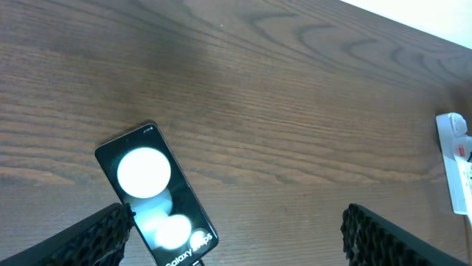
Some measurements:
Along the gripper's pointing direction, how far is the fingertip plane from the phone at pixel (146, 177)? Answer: 14.5 cm
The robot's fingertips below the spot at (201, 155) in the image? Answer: yes
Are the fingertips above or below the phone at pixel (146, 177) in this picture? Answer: below
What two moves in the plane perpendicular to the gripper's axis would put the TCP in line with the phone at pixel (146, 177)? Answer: left: 10.0 cm, down: 8.8 cm
